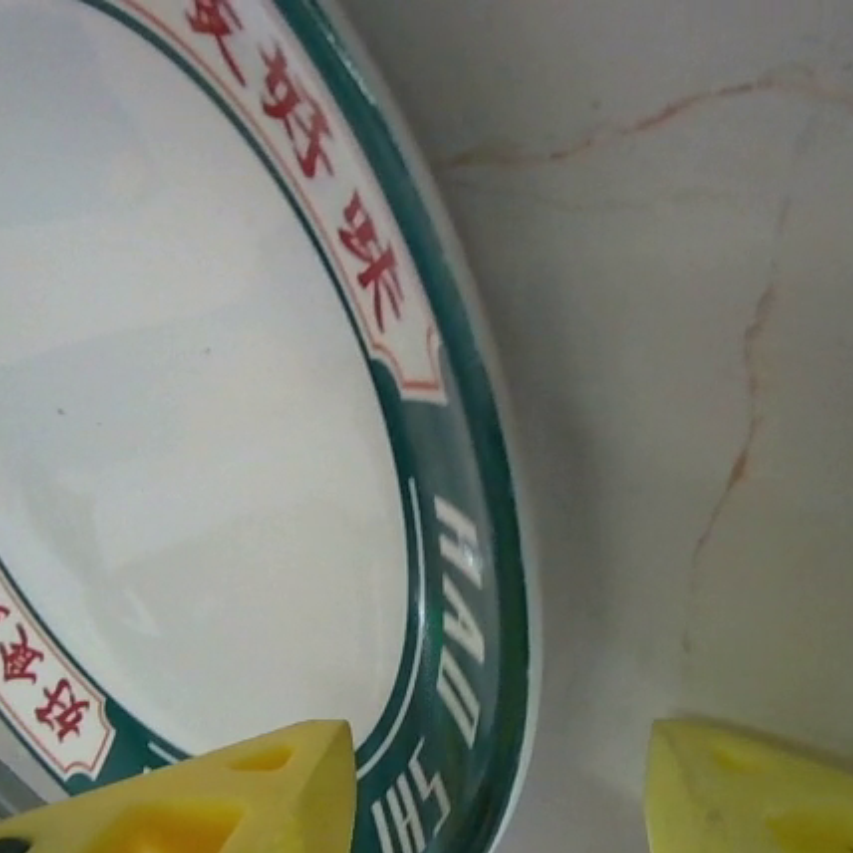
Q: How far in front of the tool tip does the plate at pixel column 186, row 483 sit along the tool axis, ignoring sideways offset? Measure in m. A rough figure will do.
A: The approach-axis offset between the TCP and the plate at pixel column 186, row 483 is 0.04 m.
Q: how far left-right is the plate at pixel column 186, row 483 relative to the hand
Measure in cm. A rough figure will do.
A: The side offset from the fingertips to the plate at pixel column 186, row 483 works out to 5 cm left.
